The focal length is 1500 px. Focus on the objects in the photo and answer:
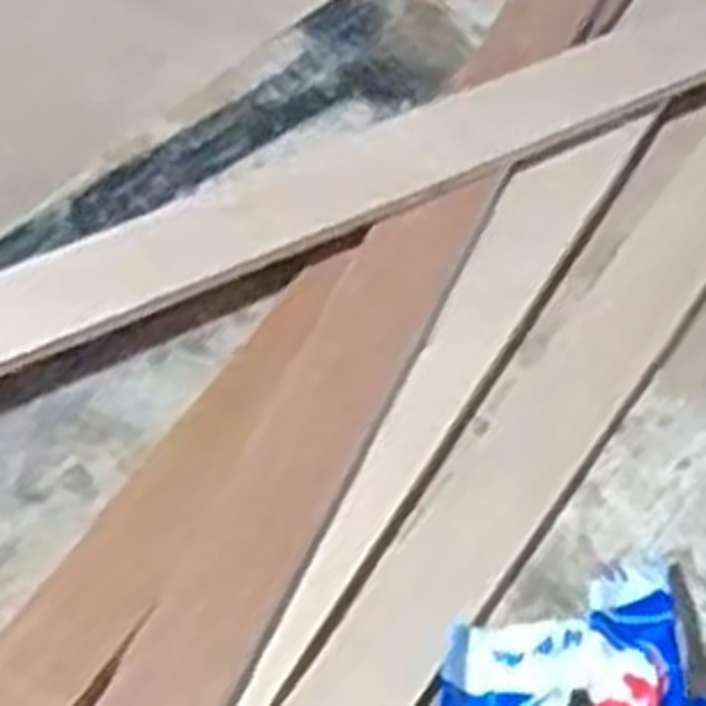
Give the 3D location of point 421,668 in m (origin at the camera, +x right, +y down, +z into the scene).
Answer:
(0.033, 0.146, 0.706)

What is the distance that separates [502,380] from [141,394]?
7.50 inches

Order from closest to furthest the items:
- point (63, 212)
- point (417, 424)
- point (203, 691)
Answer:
1. point (203, 691)
2. point (417, 424)
3. point (63, 212)

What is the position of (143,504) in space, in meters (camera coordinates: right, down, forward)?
(-0.101, 0.074, 0.749)

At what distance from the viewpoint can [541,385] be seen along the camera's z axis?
0.79 m

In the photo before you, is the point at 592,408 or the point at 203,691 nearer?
the point at 203,691

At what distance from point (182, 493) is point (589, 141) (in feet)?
1.05

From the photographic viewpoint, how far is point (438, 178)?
0.85 meters

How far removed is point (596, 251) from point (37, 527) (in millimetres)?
333

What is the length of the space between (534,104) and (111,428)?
0.31m

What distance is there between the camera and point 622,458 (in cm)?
77.3

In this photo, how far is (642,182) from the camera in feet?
2.84

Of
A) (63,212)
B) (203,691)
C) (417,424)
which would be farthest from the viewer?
(63,212)

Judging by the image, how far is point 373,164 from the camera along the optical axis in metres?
0.85

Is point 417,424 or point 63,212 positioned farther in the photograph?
point 63,212

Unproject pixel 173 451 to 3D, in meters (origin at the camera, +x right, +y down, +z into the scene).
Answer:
(-0.089, 0.049, 0.769)

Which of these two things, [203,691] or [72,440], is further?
[72,440]

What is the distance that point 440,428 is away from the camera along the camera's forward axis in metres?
0.78

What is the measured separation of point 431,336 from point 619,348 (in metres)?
0.10

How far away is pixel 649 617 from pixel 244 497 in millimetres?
206

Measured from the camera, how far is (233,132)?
903 millimetres

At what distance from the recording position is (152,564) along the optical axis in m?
0.73

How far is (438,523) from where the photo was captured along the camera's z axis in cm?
74.6
